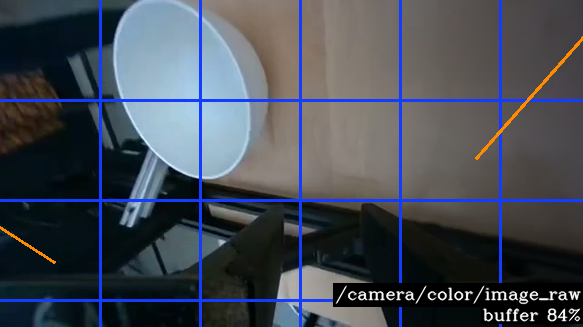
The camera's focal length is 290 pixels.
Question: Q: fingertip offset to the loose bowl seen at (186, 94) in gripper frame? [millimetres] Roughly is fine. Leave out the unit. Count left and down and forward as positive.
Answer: [125, -16, 226]

